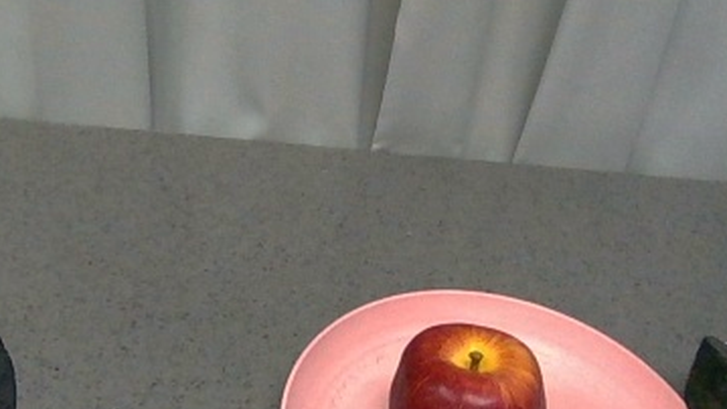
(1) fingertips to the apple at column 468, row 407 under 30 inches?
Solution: yes
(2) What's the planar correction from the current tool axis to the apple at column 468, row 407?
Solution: 3.3 inches right, then 7.8 inches down
